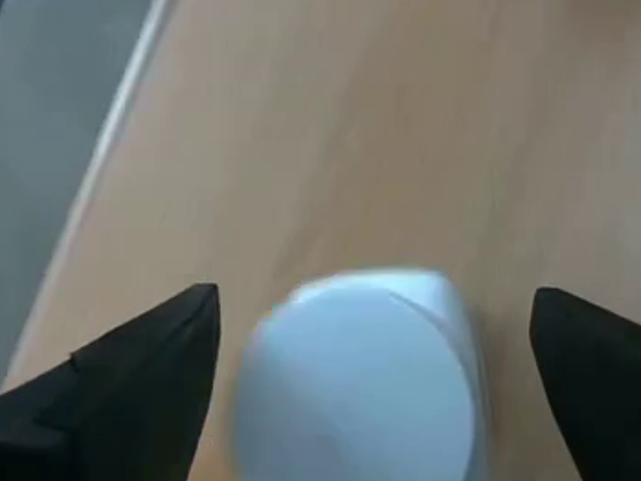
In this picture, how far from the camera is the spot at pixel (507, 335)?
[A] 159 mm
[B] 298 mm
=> [A] 159 mm
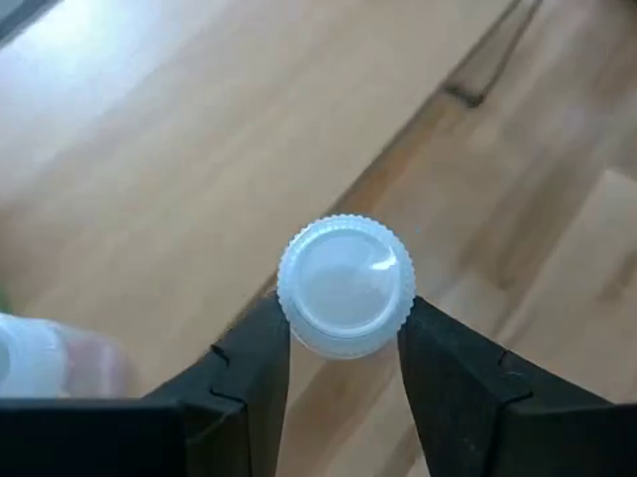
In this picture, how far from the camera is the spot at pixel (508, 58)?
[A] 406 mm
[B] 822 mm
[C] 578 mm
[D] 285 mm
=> [A] 406 mm
